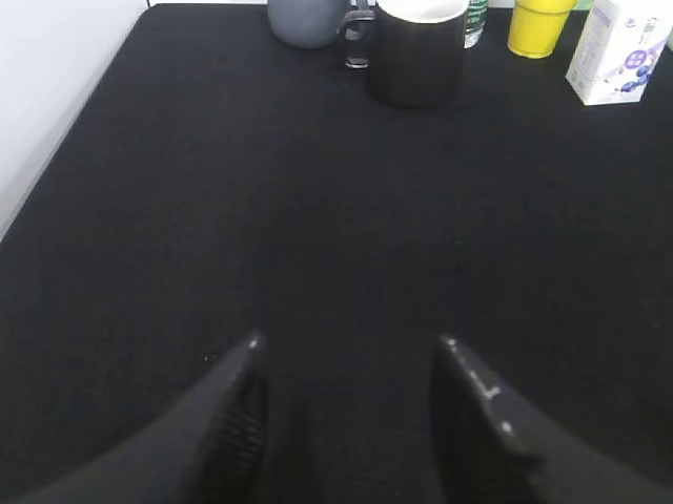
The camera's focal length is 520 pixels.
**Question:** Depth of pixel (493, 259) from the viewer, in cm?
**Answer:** It's roughly 36.0 centimetres from the lens.

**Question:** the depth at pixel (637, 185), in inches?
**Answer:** I'd estimate 16.2 inches.

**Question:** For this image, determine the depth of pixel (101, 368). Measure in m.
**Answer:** It's roughly 0.306 metres from the lens.

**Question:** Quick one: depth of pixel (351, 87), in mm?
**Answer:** I'd say 504 millimetres.

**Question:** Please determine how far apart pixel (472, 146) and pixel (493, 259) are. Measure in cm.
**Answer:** Close to 12.6 centimetres.

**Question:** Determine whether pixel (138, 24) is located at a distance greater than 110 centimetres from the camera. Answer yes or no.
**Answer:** No

